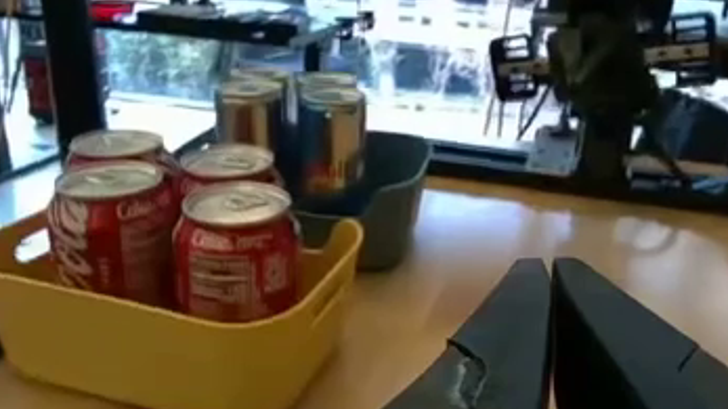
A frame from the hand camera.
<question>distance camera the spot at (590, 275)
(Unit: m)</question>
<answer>0.093 m</answer>
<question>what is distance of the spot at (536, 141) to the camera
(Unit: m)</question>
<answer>0.824 m</answer>
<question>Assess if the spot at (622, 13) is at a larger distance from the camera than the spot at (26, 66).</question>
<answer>No</answer>
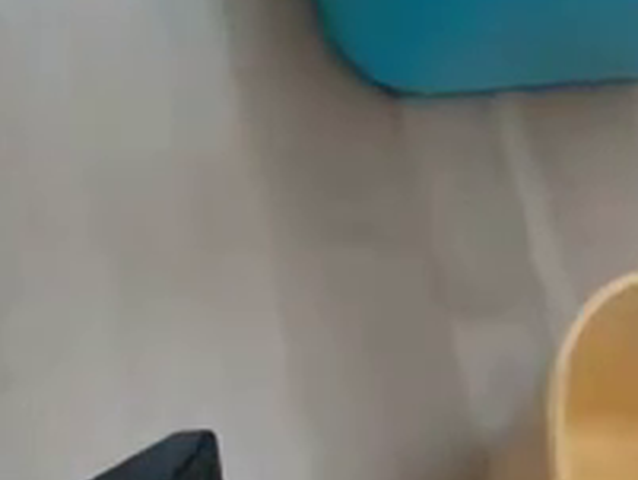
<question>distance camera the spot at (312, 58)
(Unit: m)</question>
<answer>0.336 m</answer>
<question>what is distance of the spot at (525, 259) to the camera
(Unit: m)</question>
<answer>0.321 m</answer>
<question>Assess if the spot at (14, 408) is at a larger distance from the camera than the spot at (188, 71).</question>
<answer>No</answer>
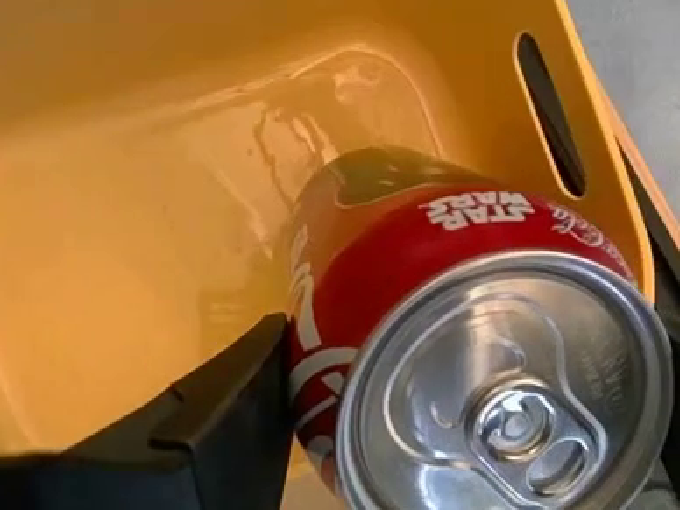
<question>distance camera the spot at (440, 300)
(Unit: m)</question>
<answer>0.079 m</answer>
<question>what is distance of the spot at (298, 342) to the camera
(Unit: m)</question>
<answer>0.092 m</answer>
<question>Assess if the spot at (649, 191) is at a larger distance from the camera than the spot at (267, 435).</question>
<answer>Yes</answer>
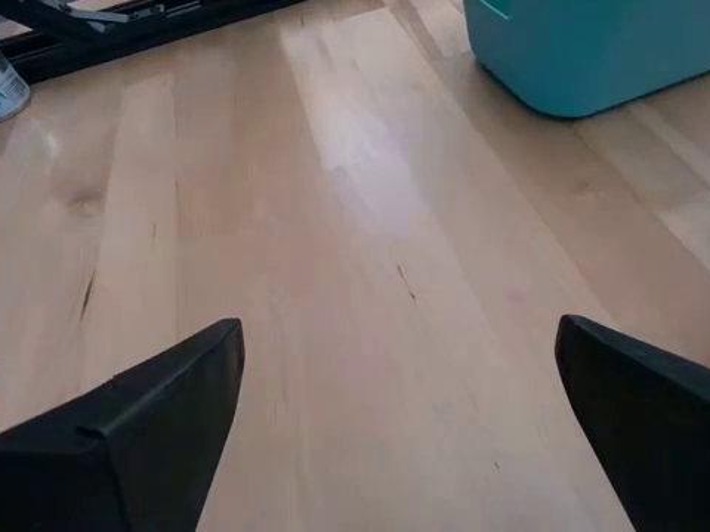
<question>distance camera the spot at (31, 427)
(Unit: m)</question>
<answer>0.061 m</answer>
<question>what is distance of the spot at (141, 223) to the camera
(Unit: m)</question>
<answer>0.291 m</answer>
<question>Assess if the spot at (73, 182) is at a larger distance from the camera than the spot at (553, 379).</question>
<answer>Yes</answer>
